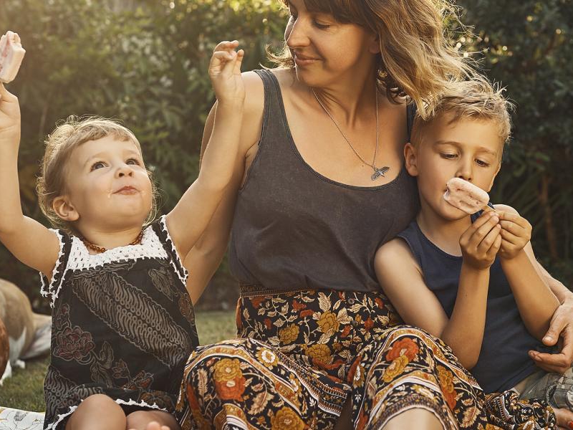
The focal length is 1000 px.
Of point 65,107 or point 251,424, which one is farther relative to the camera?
point 65,107

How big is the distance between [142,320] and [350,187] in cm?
66

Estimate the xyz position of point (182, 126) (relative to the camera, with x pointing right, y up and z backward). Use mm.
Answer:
(-825, 708, -8180)

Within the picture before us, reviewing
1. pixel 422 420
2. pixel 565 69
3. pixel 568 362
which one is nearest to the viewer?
pixel 422 420

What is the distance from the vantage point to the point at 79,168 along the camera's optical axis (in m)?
2.72

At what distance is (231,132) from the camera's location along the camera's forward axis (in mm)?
2704

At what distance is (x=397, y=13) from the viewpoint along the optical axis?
8.92ft

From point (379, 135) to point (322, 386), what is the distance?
840 millimetres

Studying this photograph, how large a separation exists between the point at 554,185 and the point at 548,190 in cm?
7

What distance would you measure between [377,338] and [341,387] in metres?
0.16

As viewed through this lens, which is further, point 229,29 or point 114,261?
point 229,29

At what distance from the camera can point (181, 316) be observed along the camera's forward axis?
271 cm

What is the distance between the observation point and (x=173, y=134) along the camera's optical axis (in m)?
8.13

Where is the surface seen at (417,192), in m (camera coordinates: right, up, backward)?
(0.38, 0.07, -2.88)

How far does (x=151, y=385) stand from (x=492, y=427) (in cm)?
87

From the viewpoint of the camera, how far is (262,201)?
272 centimetres

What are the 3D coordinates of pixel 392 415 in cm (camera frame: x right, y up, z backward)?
(22, -42, -211)

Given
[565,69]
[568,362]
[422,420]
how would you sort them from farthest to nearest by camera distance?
[565,69], [568,362], [422,420]

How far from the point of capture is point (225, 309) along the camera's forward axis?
846 cm

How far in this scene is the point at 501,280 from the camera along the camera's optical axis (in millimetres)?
2739

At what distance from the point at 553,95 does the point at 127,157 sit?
17.4ft

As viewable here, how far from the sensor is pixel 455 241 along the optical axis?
2729mm
